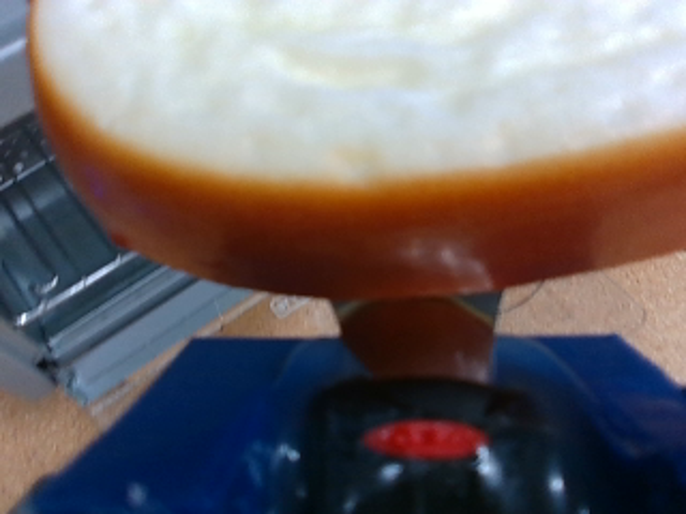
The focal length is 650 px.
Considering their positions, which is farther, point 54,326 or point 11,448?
point 11,448

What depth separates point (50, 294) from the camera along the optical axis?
1.018ft

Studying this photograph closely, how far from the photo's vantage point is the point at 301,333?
17.09 inches

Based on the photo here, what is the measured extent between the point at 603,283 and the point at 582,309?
25 millimetres

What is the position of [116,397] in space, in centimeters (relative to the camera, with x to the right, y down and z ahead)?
(-14.4, 8.6, 40.1)

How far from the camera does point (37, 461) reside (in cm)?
39.9

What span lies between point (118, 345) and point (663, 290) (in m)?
0.352

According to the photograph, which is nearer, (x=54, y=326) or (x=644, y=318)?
(x=54, y=326)

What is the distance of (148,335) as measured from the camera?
1.178ft

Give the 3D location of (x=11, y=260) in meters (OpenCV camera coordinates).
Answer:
(-0.164, 0.002, 0.317)

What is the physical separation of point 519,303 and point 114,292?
258mm

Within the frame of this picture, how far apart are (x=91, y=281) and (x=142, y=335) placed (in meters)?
0.049

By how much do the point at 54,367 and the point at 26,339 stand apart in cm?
3.6

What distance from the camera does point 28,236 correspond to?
32.5 centimetres

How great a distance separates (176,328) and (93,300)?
0.048 m

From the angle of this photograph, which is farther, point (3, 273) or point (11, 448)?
point (11, 448)

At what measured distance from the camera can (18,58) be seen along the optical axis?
0.223 metres

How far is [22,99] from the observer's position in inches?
9.10

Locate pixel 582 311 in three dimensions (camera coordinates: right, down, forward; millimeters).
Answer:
(154, 38, 444)

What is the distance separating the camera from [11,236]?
324mm

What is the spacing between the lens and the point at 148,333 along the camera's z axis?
359 mm
